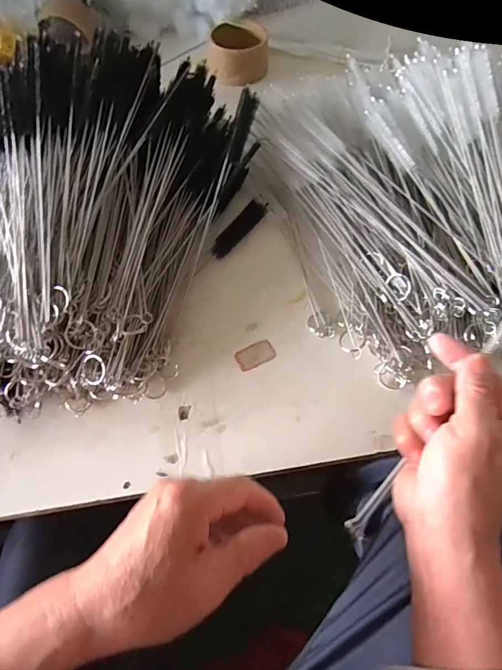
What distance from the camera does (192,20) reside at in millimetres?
647

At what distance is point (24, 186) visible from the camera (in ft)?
1.313

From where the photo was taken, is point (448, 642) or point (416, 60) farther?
point (416, 60)

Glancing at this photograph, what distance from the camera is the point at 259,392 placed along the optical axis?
15.53 inches

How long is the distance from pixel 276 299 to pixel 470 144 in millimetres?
241

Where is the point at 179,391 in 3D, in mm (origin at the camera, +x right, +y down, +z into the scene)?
(-66, 51, 399)

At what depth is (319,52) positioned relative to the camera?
0.638 meters

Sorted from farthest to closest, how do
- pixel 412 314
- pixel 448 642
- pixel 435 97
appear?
pixel 435 97
pixel 412 314
pixel 448 642

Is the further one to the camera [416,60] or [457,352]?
[416,60]

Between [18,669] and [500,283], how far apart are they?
0.431m

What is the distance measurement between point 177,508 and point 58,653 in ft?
0.289

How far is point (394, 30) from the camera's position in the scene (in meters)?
0.627

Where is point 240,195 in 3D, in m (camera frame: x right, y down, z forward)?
(-0.012, -0.159, 0.500)

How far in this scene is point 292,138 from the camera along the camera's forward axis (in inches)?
18.18

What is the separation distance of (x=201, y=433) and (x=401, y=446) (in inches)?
6.52

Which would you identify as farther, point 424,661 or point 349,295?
point 349,295

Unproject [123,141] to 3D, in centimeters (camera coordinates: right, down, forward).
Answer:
(-12.3, -18.6, 42.1)

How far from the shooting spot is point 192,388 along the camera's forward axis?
1.311 ft

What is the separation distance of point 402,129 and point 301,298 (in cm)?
20.5

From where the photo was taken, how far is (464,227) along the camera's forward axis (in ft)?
1.356

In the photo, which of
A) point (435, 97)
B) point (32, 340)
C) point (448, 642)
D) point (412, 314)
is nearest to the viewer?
point (448, 642)

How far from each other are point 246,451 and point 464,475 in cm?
17.6

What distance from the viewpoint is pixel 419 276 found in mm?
403
